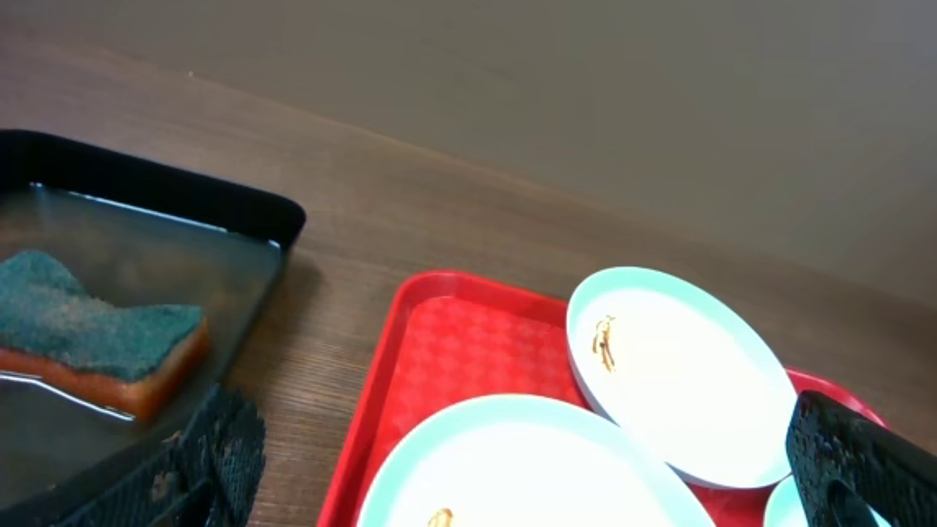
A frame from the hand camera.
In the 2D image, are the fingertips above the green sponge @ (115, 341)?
No.
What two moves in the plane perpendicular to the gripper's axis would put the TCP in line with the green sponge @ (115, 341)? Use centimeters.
Go 18.0 centimeters left and 7.2 centimeters down.
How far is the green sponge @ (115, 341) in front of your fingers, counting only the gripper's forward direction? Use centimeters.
11.6 centimeters in the pointing direction.
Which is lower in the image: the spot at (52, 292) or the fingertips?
In the image, the fingertips appear lower than the spot at (52, 292).
